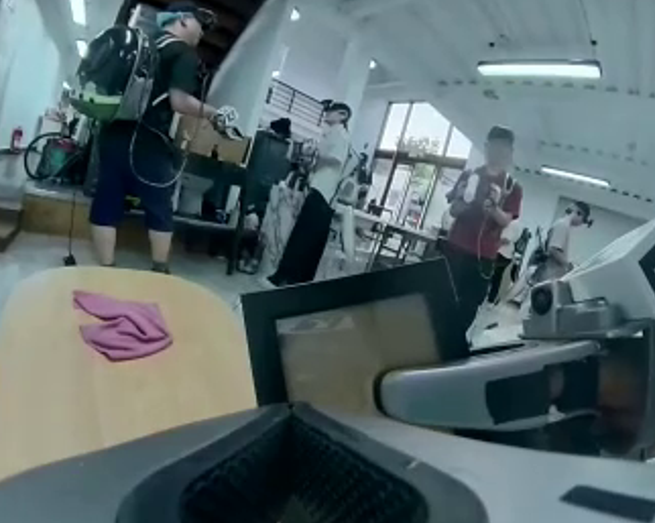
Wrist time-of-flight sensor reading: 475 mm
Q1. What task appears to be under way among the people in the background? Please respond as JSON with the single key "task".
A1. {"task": "operating or testing hand-held devices while wearing head-mounted gear"}

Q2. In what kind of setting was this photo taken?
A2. An indoor workshop or laboratory space

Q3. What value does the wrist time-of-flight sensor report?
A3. 475 mm

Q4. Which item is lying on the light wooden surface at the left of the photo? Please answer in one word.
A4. Cloth

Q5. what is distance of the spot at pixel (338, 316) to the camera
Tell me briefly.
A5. I'd say 147 mm.

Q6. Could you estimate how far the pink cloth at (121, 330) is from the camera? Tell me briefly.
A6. It's 444 mm away.

